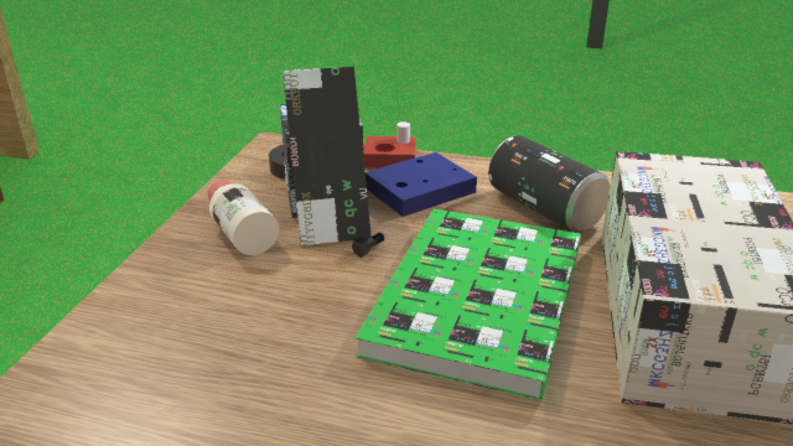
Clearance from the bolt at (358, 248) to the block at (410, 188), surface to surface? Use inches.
about 2.2in
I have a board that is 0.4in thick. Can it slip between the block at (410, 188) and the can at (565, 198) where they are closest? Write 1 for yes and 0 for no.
1
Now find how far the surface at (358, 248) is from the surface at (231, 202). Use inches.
about 5.3in
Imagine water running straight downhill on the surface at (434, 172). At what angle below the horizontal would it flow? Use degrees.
about 0°
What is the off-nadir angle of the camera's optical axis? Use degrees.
about 59°
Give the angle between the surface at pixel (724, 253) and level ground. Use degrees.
about 0°
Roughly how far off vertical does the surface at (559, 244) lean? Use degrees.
about 90°
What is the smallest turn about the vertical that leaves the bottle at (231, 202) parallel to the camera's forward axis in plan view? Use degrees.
about 32°
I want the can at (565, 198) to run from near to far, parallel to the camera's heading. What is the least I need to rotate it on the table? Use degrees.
about 36°
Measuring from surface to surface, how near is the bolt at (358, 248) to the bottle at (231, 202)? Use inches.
about 2.9in
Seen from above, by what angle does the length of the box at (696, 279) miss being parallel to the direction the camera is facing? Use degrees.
about 10°
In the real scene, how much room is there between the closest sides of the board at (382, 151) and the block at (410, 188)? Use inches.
about 0.3in
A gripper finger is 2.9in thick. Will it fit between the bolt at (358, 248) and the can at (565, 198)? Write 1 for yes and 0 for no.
1
